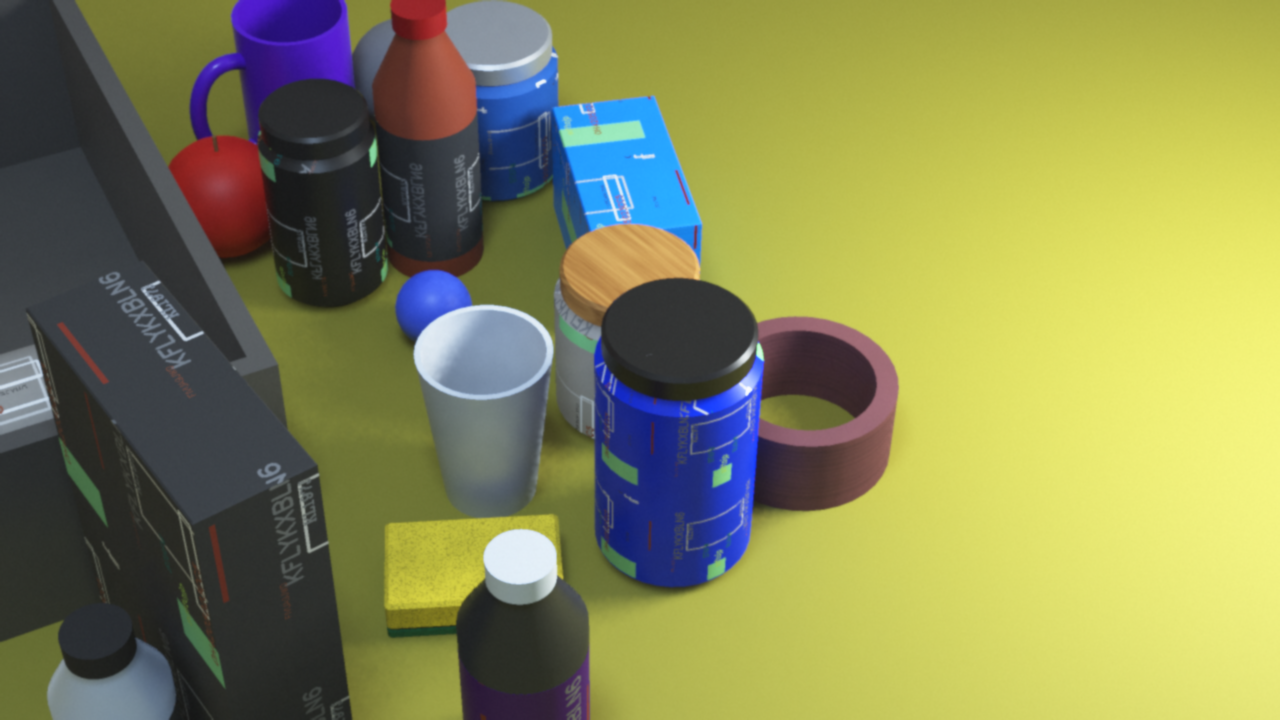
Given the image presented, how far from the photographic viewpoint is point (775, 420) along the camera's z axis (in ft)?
3.592

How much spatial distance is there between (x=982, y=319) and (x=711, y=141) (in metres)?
0.226

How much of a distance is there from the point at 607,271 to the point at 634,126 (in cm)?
15.8

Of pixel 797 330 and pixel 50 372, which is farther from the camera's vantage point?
pixel 797 330

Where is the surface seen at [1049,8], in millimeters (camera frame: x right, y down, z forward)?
(285, -244, 1397)

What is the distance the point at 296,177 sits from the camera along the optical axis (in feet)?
3.566

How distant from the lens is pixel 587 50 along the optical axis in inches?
53.22

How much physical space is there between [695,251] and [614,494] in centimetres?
19.2

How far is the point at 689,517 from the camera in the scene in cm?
96.5

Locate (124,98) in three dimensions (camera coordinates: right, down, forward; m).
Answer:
(-0.282, -0.143, 1.101)

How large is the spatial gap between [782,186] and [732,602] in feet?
1.110

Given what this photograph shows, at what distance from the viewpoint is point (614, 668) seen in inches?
38.13

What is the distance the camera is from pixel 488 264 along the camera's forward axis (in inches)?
46.75

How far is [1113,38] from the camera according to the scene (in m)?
1.371

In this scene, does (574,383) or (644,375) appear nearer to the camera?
(644,375)

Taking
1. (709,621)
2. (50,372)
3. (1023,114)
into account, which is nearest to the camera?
(50,372)

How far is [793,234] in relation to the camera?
121.2cm
